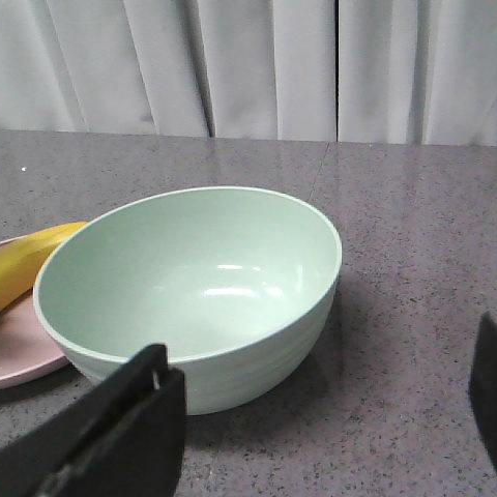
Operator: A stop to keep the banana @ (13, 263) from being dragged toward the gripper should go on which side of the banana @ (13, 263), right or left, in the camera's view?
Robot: right
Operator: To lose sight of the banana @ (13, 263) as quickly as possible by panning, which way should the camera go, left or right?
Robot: right
